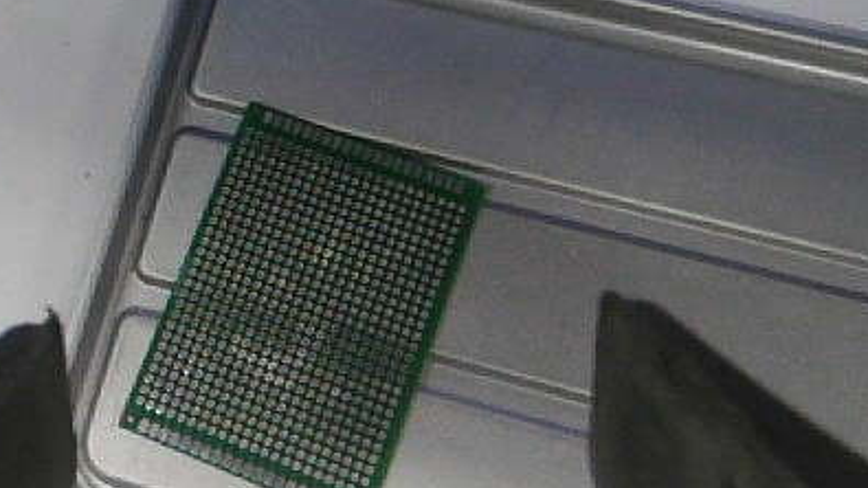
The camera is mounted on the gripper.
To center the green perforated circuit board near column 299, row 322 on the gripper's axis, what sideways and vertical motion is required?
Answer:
left by 0.6 cm; down by 6.4 cm
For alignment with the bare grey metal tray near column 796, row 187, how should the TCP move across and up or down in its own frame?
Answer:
right by 10.6 cm; down by 3.5 cm
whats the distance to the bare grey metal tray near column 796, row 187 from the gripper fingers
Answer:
16.9 cm
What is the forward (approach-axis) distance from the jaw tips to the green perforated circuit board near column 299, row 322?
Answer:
11.6 cm
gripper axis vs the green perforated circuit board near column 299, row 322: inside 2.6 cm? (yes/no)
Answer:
no
